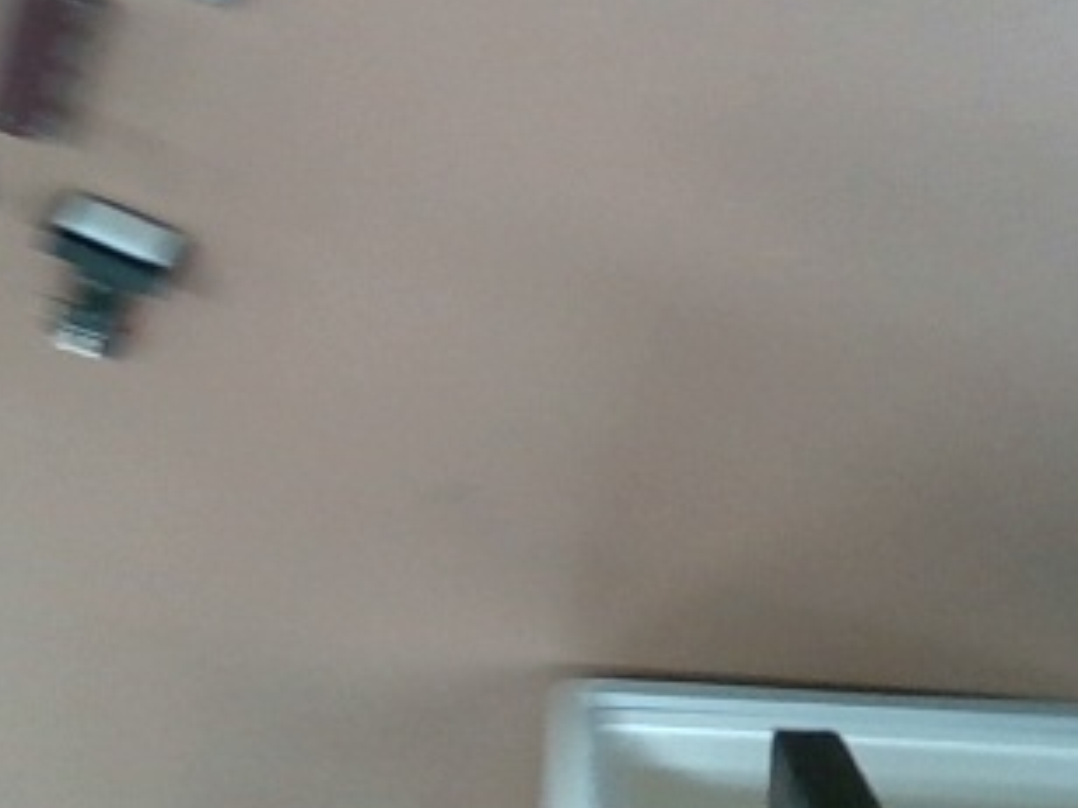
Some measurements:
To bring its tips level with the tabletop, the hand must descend 39.3 cm.
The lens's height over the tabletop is 52.0 cm.
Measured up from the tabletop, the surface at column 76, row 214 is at 1.9 cm.
